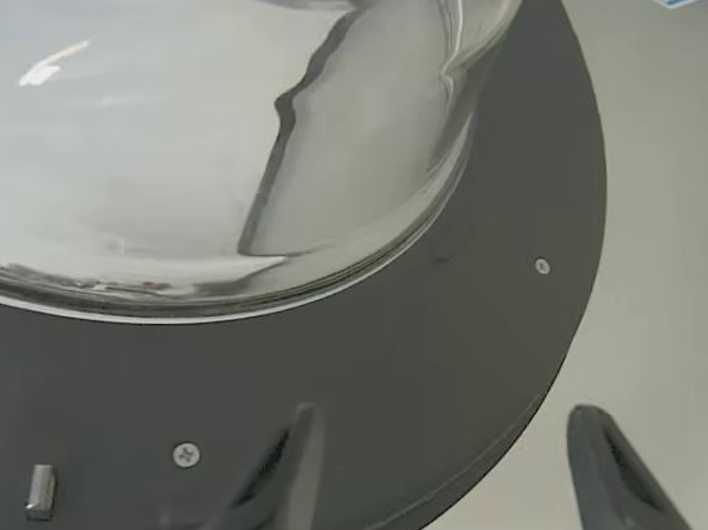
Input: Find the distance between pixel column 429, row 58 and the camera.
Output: 20.5 cm.
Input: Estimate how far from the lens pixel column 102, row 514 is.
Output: 16.9 cm.
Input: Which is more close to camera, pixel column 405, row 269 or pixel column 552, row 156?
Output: Pixel column 405, row 269.
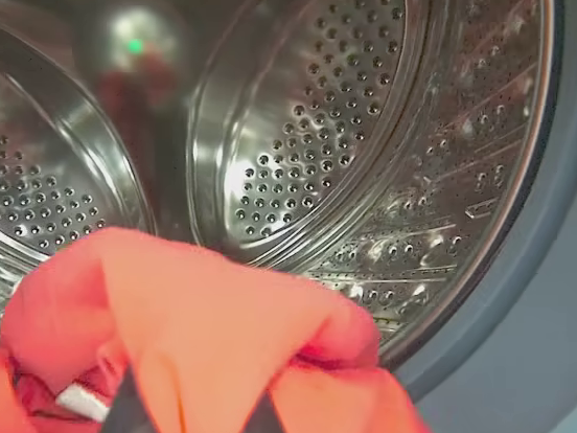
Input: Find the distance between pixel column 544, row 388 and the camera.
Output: 17.1 cm.
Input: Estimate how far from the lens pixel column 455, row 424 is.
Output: 19.0 cm.
